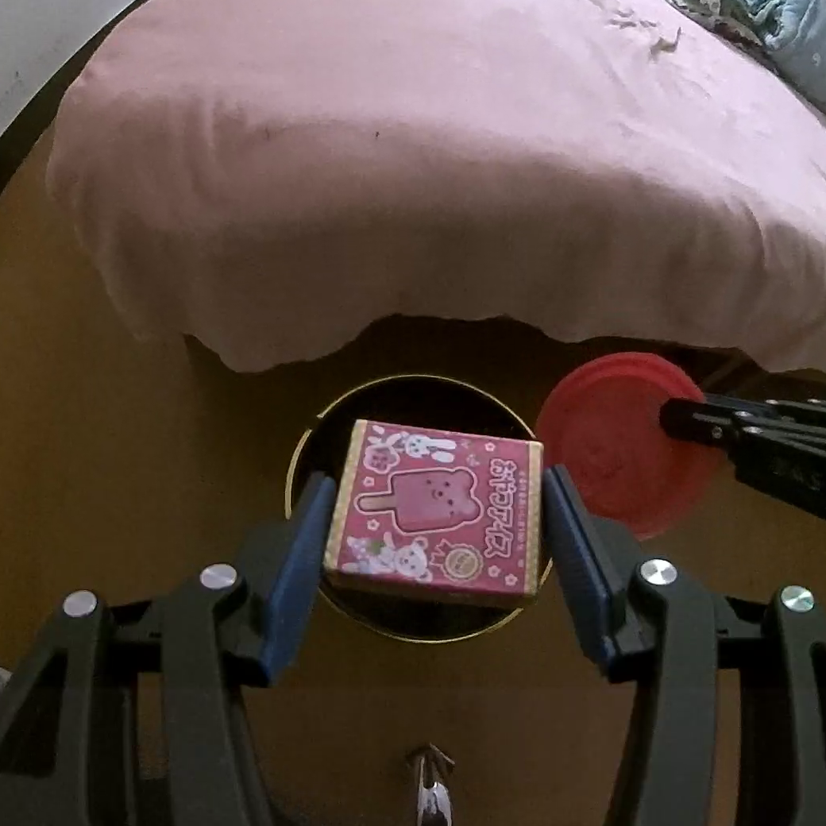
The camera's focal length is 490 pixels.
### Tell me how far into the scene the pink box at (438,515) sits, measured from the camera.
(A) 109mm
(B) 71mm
A

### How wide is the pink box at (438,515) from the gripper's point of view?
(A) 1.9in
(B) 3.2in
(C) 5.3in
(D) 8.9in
A

